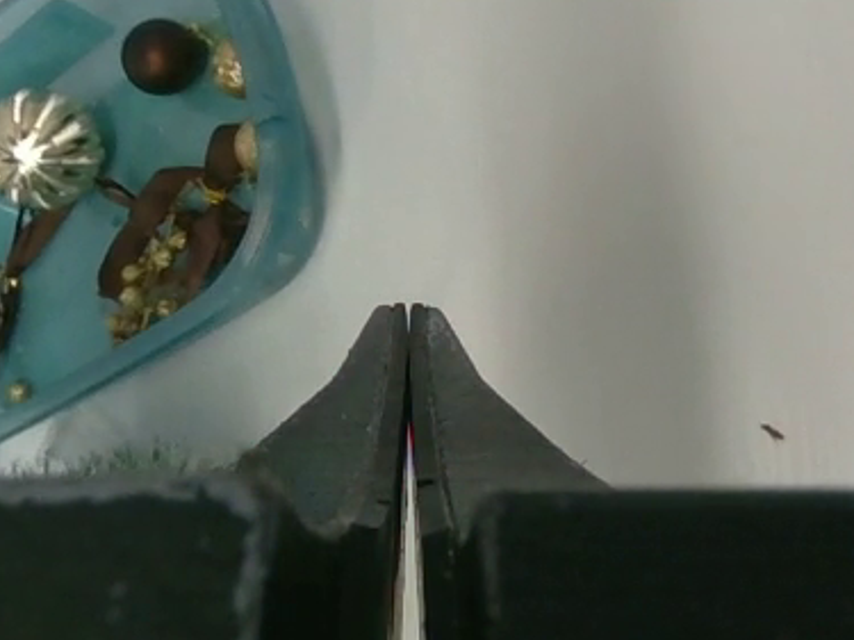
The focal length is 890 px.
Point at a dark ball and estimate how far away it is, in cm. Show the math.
Position in the image: (165, 55)
Edge pixels: (125, 38), (199, 75)
Size in the image = sqrt((199 - 125)^2 + (75 - 38)^2) = 83 px
Real size: about 4.8 cm
Depth = focal length * real size / size in the image = 890 * 4.8 / 83 = 51.5 cm
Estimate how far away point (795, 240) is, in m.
0.382
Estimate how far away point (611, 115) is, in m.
0.431
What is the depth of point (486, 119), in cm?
46.3
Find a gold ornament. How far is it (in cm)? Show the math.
Position in the image: (37, 142)
Edge pixels: (28, 205), (51, 93)
Size in the image = sqrt((51 - 28)^2 + (205 - 93)^2) = 114 px
Real size: about 7.0 cm
Depth = focal length * real size / size in the image = 890 * 7.0 / 114 = 54.6 cm
